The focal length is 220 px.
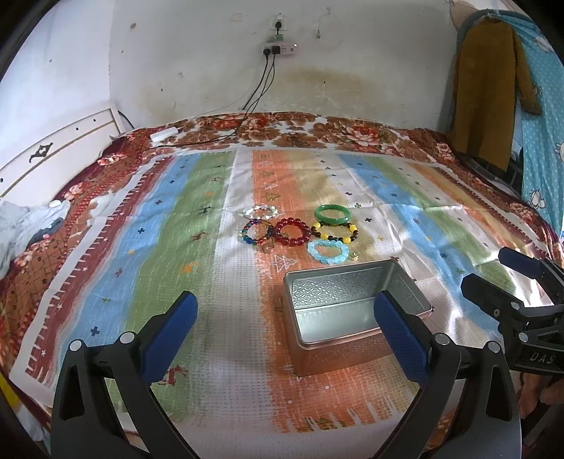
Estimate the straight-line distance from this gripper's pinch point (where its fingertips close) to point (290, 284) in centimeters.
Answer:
10.3

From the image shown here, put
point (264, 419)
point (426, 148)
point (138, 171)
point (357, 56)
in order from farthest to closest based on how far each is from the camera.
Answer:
point (426, 148) > point (357, 56) > point (138, 171) > point (264, 419)

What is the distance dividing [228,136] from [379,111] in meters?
0.860

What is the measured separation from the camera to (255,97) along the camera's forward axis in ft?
3.119

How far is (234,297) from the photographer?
0.267 m

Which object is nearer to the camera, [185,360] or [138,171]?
[185,360]

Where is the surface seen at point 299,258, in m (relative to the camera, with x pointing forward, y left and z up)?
(0.340, -0.022, -0.040)

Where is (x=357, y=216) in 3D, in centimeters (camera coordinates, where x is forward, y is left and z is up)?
(44.2, -15.3, 3.6)

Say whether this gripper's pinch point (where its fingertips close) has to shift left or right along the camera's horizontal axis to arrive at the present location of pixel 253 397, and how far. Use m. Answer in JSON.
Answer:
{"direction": "left", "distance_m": 0.031}

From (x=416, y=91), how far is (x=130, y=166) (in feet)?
5.071

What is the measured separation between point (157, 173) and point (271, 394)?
0.667 metres

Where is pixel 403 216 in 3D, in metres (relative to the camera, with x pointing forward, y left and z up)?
(0.443, -0.269, 0.037)

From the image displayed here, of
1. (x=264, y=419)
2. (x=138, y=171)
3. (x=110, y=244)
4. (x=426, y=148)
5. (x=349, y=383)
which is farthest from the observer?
(x=426, y=148)

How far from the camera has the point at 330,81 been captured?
3.020 feet

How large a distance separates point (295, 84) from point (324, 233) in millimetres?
934

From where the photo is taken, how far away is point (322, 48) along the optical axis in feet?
2.618

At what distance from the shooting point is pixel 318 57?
32.69 inches

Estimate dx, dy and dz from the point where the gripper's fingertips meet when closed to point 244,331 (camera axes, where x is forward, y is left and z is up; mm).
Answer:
(99, 47, -78)

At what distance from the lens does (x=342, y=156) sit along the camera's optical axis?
0.770 metres

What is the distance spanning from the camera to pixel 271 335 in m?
0.229

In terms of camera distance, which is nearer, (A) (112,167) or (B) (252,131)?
(A) (112,167)

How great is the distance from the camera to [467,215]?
1.619 ft

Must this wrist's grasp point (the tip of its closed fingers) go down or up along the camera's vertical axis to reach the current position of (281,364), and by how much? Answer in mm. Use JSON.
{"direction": "down", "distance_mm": 104}

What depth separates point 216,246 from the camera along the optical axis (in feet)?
1.127

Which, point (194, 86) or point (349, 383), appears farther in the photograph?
point (194, 86)

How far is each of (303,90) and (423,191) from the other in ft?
2.581

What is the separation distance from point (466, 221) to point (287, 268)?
1.815 feet
